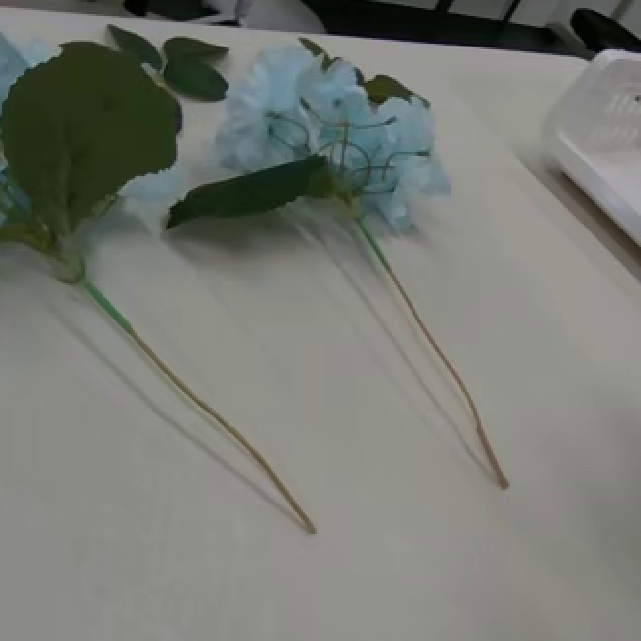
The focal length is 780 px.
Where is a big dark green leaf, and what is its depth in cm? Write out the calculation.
Position in the image: (311, 177)
Edge pixels: (168, 216), (329, 174)
Size in pixels = sqrt((329 - 168)**2 + (216 - 174)**2) = 166 px
True size ~ 10.2 cm
Depth = focal length * true size / size in pixels = 780 * 10.2 / 166 = 47.9 cm
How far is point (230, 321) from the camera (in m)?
0.433
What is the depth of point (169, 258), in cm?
44.2
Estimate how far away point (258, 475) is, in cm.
37.6
